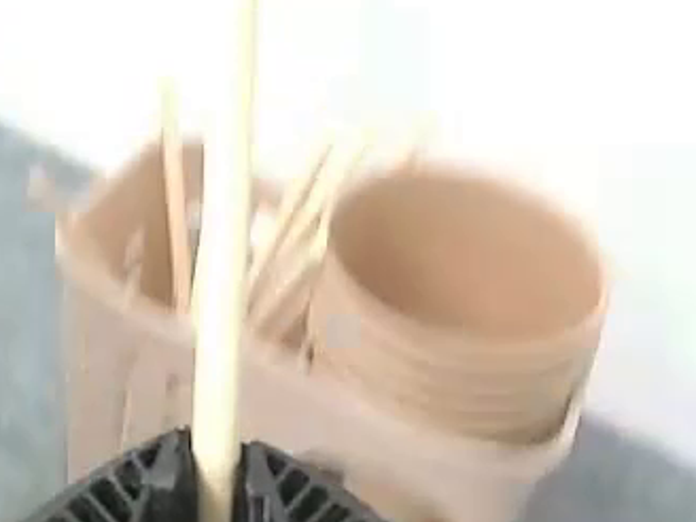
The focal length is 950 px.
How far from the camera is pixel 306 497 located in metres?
0.111

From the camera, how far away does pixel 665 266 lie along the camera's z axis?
0.440 metres

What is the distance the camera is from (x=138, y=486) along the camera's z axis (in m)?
0.113

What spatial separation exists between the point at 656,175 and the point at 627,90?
40mm

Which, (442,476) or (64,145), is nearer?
(442,476)

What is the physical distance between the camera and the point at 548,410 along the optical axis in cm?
26.8

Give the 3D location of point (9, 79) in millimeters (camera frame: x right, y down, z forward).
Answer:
(-195, -105, 543)

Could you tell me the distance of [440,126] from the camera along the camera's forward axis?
1.482 feet

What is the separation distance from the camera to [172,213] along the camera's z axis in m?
0.329

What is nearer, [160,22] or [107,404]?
[107,404]

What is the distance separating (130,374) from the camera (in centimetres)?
28.6

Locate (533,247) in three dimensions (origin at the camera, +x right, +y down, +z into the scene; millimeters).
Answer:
(53, -4, 280)

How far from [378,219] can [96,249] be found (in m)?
0.090

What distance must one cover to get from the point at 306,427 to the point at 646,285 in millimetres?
237

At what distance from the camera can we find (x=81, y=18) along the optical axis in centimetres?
49.9

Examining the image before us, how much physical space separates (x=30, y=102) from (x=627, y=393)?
1.185ft

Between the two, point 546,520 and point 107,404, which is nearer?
point 107,404
